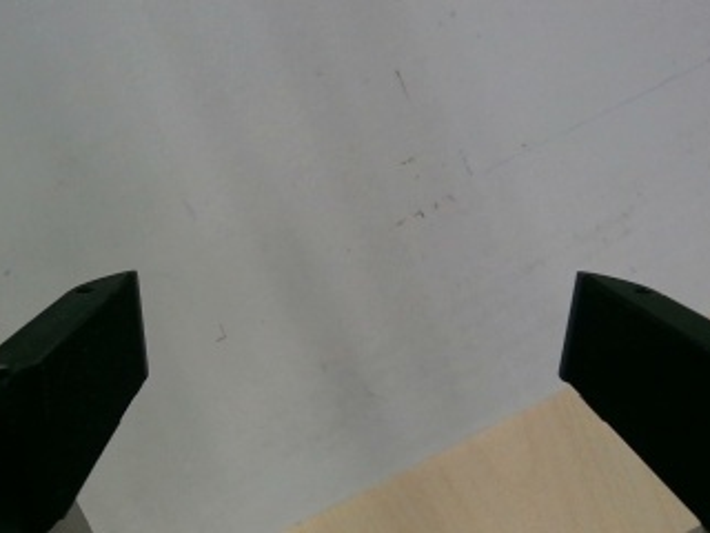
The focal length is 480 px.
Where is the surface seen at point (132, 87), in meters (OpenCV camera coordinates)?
(-0.110, -0.088, 0.227)

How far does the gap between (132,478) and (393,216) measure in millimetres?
186

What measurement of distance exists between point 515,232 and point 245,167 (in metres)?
0.144

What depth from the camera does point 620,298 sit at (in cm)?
8.9

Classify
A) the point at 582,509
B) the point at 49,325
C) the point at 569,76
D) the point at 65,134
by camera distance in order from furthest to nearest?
1. the point at 582,509
2. the point at 569,76
3. the point at 65,134
4. the point at 49,325

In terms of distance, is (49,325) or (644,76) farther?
(644,76)

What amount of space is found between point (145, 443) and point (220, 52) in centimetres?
19.9

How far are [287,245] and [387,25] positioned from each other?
0.404ft

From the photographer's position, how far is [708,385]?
0.073m

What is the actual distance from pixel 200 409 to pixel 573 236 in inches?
8.38

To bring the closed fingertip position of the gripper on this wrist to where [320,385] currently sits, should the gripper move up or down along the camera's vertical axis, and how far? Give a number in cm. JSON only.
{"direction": "down", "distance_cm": 5.4}

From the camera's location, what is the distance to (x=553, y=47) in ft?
0.861

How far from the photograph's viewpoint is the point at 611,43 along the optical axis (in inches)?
10.53

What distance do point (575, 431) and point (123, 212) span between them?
0.900 ft

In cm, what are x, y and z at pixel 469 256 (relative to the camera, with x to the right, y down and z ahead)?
(5.8, -0.5, 25.7)

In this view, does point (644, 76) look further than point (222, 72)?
Yes

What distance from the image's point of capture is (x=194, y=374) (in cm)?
23.5

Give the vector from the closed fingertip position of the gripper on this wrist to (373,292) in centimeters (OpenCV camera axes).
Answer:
(1.1, 0.7, 13.6)

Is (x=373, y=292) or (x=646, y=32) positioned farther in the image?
(x=646, y=32)

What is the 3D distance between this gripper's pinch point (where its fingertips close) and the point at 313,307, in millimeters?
133

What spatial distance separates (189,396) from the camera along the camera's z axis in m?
0.235

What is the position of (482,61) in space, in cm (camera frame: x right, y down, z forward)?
(6.5, -10.6, 25.6)

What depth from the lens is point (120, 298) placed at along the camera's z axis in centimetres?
8.4

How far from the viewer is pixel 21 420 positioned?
0.058 m

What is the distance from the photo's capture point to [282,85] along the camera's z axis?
0.239m

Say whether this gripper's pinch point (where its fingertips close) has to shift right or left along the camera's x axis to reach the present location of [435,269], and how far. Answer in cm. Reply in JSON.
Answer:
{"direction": "right", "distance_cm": 4.3}

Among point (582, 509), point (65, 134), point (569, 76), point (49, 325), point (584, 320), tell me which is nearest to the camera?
point (49, 325)
